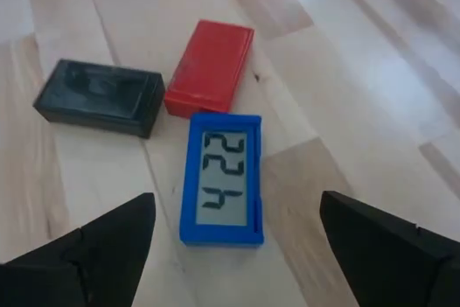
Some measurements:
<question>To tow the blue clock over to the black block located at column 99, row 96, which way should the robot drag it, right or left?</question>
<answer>left</answer>
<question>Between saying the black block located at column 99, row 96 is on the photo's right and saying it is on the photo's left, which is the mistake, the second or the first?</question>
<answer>the first</answer>
